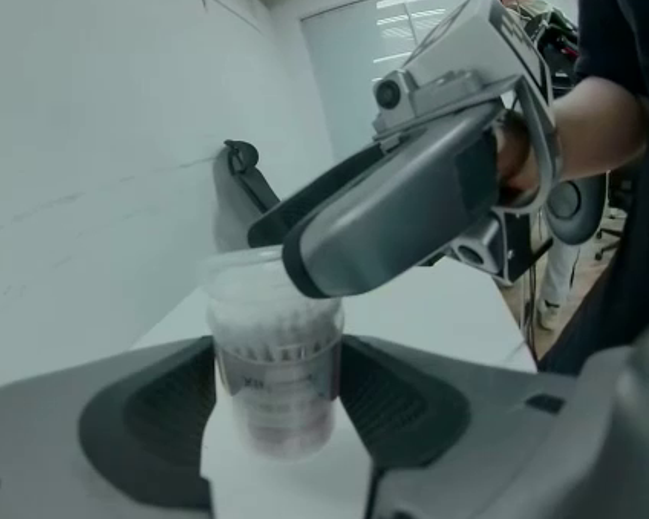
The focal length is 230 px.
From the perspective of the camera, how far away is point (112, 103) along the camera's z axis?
417 millimetres

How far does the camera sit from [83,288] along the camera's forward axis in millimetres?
395

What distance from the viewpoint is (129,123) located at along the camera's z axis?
0.489 metres

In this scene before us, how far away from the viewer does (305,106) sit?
2187 mm

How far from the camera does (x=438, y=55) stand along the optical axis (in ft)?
0.290

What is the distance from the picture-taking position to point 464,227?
0.217ft

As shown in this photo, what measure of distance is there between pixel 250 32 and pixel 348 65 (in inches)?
44.45

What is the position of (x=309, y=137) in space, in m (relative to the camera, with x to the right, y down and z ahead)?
(-0.129, -1.360, 2.352)

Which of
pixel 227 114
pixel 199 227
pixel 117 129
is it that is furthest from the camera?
pixel 227 114

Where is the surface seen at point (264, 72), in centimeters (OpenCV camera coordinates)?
(-43.6, -149.7, 144.9)

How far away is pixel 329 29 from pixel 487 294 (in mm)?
2840

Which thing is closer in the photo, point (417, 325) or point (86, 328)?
point (417, 325)

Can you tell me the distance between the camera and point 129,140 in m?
0.499

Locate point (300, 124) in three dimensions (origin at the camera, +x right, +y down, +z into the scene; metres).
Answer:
(-0.222, -1.471, 2.258)

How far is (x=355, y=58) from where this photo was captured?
6.292 ft

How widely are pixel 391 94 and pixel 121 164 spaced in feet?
2.490

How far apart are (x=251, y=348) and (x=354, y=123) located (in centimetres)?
268.4

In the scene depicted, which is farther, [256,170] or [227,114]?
[256,170]

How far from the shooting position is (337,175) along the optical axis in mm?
135

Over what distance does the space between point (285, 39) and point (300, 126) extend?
1.025 meters

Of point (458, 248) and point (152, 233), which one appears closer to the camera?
point (458, 248)

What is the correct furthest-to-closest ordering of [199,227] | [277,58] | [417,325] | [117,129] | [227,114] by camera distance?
[277,58] > [227,114] > [199,227] > [117,129] > [417,325]

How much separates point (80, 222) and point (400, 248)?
0.709m
